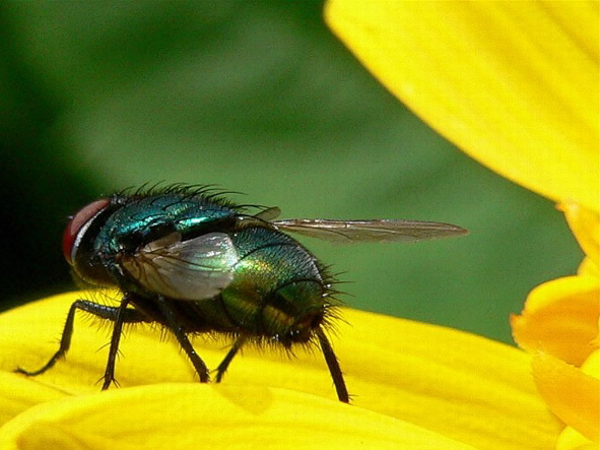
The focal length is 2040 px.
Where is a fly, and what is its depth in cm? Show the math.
Pixel: (212, 270)
Opposite edges: (72, 267), (462, 234)
Span in the image = sqrt((462 - 72)**2 + (267 - 234)**2) = 391 px
True span ~ 1.3 cm
Distance = focal length * true span / span in the image = 2040 * 1.3 / 391 = 6.8 cm
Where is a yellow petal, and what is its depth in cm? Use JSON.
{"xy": [362, 344], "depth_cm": 6.4}
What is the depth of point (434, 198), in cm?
8.7
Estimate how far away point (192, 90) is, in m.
0.089
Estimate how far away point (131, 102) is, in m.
0.089
